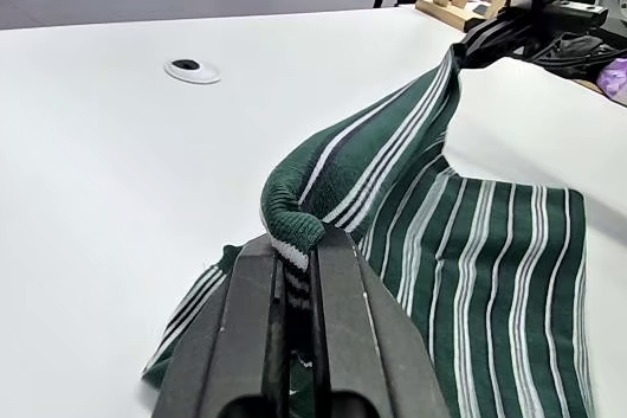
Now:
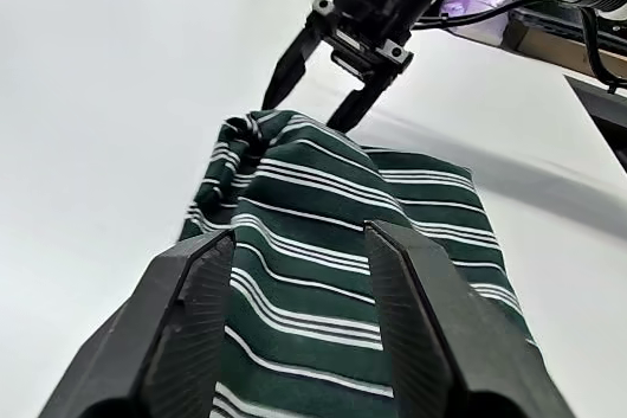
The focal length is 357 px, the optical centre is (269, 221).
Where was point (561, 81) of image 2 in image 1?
out of view
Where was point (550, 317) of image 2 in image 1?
out of view
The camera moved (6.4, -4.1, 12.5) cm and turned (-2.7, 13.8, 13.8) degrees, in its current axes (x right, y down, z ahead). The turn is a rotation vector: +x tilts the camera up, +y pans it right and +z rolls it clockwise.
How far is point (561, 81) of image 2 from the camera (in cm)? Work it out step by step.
Match in image 1: out of view, so can't triangulate
Depth ≈ 65.3 cm
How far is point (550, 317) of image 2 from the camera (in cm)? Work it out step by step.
Match in image 1: out of view, so can't triangulate
Depth ≈ 20.4 cm
